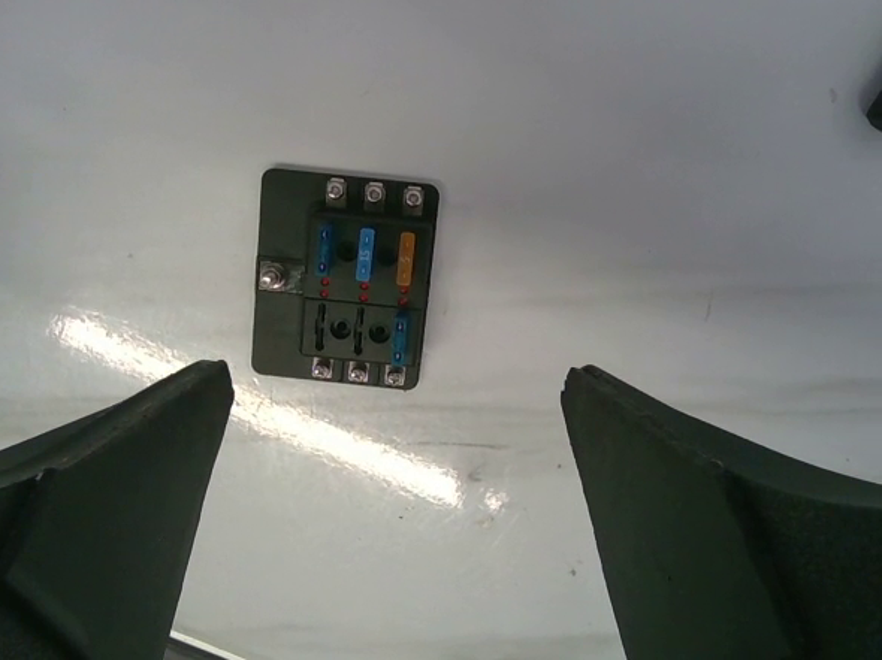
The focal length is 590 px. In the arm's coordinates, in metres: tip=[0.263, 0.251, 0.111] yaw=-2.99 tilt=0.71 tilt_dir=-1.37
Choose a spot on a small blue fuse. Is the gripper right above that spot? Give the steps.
Small blue fuse: pixel (365, 248)
Spot straight below the gripper: (402, 317)
Error right in the image ≈ -0.013 m
Error up in the image ≈ 0.027 m
Image right, in the arm's axes = (cos(yaw), sin(yaw)) = (cos(-2.99), sin(-2.99)) = (-0.989, -0.151)
Image up, in the arm's axes = (-sin(yaw), cos(yaw)) = (0.151, -0.989)
Move = error right * image right + error up * image up = -0.013 * (-0.989, -0.151) + 0.027 * (0.151, -0.989) = (0.017, -0.025) m
Goal = tip + move = (0.263, 0.251) + (0.017, -0.025) = (0.280, 0.226) m
Length of the move = sqrt(0.017^2 + (-0.025)^2) = 0.030 m
Lined up (within 0.02 m)? 0.030 >= 0.02, so no
